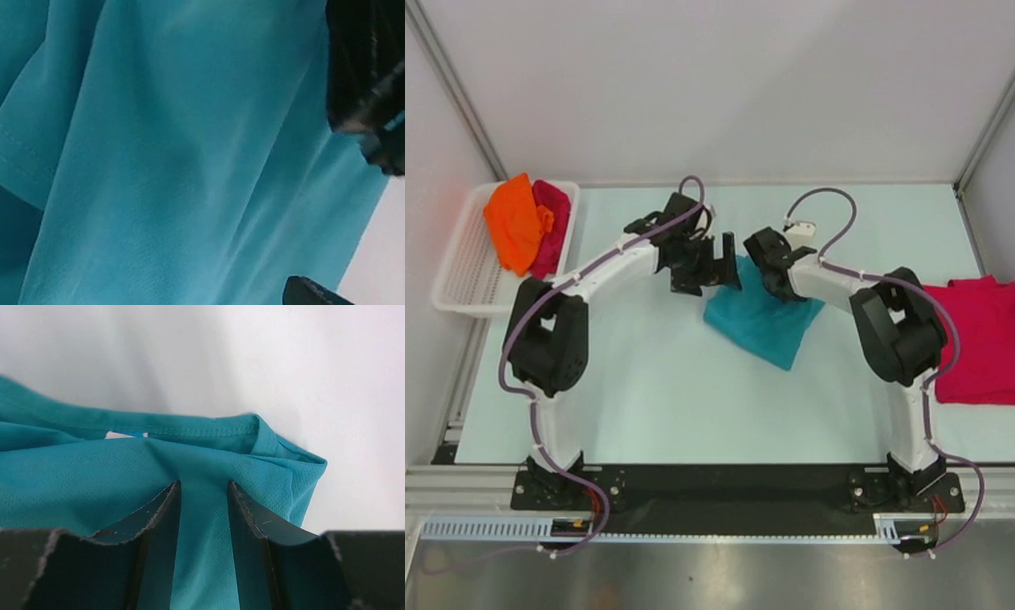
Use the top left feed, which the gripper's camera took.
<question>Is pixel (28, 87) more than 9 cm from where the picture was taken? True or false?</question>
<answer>True.</answer>
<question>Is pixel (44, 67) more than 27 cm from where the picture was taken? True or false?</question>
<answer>False.</answer>
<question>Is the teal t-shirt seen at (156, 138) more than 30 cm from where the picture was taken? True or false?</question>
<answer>False.</answer>
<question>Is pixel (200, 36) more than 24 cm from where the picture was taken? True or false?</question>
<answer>False.</answer>
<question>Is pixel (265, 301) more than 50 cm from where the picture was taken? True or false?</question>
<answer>False.</answer>
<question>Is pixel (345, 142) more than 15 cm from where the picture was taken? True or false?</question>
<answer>True.</answer>
